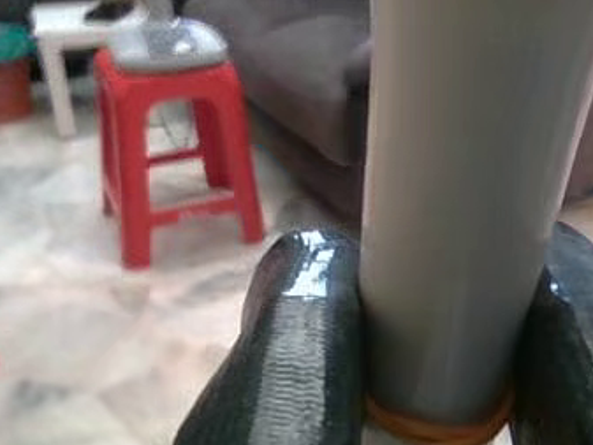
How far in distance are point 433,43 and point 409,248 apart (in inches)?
0.84

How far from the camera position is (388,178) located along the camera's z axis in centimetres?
7.0

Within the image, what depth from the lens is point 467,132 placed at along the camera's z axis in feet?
0.207

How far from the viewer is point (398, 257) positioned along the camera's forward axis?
0.240 ft

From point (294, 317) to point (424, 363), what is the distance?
0.018 m

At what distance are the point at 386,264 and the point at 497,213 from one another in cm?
1.3

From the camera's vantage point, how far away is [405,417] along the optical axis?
8.4cm

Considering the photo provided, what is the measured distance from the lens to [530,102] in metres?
0.062

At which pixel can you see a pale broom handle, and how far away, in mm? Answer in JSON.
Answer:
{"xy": [472, 152], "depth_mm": 64}

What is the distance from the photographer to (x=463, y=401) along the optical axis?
0.082m

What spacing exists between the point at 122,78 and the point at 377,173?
143.3cm

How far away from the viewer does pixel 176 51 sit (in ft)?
4.732

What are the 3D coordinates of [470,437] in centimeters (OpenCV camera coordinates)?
(2.1, 2.6, 8.6)

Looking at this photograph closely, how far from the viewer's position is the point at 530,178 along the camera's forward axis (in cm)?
6.7

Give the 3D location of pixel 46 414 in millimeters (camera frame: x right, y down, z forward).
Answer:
(-409, 316, 1237)
